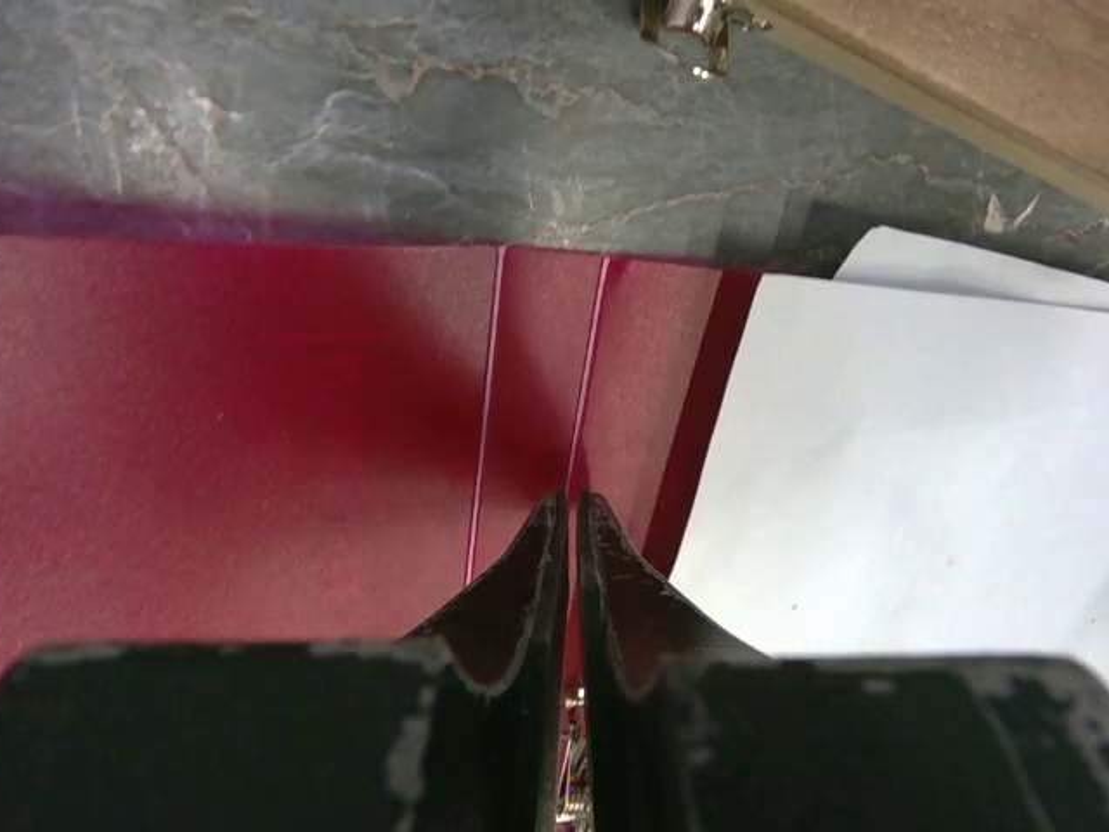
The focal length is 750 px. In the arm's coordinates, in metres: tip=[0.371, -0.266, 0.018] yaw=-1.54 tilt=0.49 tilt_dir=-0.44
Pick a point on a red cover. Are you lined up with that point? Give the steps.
Red cover: pixel (168, 446)
Where the gripper would land: (569, 504)
Offset right in the image ≈ -0.069 m
Offset up in the image ≈ 0.022 m
Image right, in the arm's axes = (cos(yaw), sin(yaw)) = (cos(-1.54), sin(-1.54)) = (0.031, -1.000)
Image up, in the arm's axes = (-sin(yaw), cos(yaw)) = (1.000, 0.031)
Move = offset right * image right + offset up * image up = -0.069 * (0.031, -1.000) + 0.022 * (1.000, 0.031) = (0.020, 0.070) m
Goal = tip + move = (0.371, -0.266) + (0.020, 0.070) = (0.391, -0.196) m
Length of the move = sqrt(0.020^2 + 0.070^2) = 0.073 m
Lined up (within 0.02 m)? 0.073 >= 0.02, so no
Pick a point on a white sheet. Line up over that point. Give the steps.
White sheet: pixel (1005, 472)
Where the gripper would land: (569, 504)
Offset right in the image ≈ 0.106 m
Offset up in the image ≈ -0.007 m (as if seen from straight overhead; perspective puts the point's pixel above the landing spot)
Image right, in the arm's axes = (cos(yaw), sin(yaw)) = (cos(-1.54), sin(-1.54)) = (0.031, -1.000)
Image up, in the arm's axes = (-sin(yaw), cos(yaw)) = (1.000, 0.031)
Move = offset right * image right + offset up * image up = 0.106 * (0.031, -1.000) + (-0.007) * (1.000, 0.031) = (-0.004, -0.106) m
Goal = tip + move = (0.371, -0.266) + (-0.004, -0.106) = (0.367, -0.372) m
Length of the move = sqrt((-0.004)^2 + (-0.106)^2) = 0.106 m
Already lined up (within 0.02 m)? 0.106 >= 0.02, so no
